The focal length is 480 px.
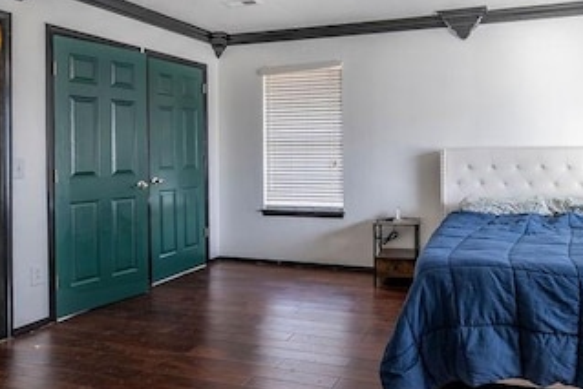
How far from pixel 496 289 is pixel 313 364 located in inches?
50.6

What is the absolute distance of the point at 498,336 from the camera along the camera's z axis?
224cm

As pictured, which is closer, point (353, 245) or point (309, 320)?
point (309, 320)

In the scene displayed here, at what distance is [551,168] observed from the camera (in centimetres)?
412

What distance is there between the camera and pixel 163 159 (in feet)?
16.5

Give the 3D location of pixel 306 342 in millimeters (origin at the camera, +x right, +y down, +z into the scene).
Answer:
(137, 981, 3392)

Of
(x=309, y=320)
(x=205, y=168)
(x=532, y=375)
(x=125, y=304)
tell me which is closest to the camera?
(x=532, y=375)

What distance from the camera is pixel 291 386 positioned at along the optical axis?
9.17ft

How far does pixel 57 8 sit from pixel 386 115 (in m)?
3.00

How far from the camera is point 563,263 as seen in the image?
221 centimetres

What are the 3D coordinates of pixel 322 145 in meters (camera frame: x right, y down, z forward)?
(0.38, -0.56, 5.31)

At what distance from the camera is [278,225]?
18.4 ft

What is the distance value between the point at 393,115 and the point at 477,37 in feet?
3.76

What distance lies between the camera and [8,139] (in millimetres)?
3737

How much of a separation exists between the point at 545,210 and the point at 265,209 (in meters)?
3.02

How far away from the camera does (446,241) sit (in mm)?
2889

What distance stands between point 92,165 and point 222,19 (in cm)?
190

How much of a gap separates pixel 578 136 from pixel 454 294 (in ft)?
9.00

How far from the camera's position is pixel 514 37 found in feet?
13.9

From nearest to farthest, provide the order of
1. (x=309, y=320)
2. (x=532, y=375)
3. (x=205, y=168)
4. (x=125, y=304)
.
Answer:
(x=532, y=375), (x=309, y=320), (x=125, y=304), (x=205, y=168)

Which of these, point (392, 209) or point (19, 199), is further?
point (392, 209)

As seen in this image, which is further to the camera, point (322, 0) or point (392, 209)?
point (392, 209)

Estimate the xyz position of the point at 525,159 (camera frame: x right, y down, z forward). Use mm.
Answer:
(2212, -326, 4222)
